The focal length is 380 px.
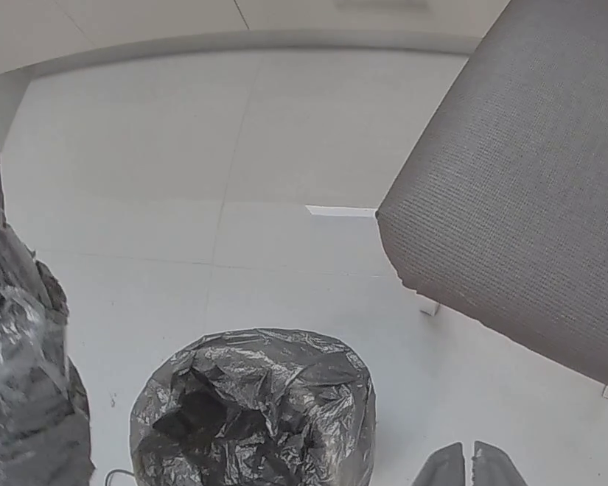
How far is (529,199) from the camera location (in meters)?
0.15

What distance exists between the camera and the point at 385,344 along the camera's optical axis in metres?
0.58

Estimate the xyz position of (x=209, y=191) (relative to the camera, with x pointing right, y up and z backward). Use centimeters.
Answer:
(-17.8, 9.4, -74.3)

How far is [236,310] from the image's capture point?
0.67 metres

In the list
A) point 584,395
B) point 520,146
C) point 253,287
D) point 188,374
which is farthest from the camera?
point 253,287

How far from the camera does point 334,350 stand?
0.40 m

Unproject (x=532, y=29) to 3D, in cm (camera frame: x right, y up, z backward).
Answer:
(12.4, 13.0, -17.8)

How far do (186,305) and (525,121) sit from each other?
2.119 ft

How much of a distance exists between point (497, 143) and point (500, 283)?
6.9 centimetres

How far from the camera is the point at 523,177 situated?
0.496ft

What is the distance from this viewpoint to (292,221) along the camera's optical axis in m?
0.68

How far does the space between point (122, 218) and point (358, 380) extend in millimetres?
618

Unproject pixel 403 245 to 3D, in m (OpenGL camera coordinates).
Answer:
(0.045, -0.001, -0.170)

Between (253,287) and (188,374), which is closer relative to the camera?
(188,374)

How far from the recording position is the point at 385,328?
1.929 ft

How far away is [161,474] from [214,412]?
4.06 inches

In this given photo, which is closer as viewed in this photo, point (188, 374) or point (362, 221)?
point (188, 374)

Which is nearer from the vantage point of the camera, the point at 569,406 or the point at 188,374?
the point at 188,374

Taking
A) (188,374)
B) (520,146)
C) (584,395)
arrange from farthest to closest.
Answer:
(584,395)
(188,374)
(520,146)

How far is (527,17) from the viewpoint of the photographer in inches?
7.19

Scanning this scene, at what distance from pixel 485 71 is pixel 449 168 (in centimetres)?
6.7

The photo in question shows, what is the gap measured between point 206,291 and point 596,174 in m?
0.64

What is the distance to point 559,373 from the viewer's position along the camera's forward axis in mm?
486
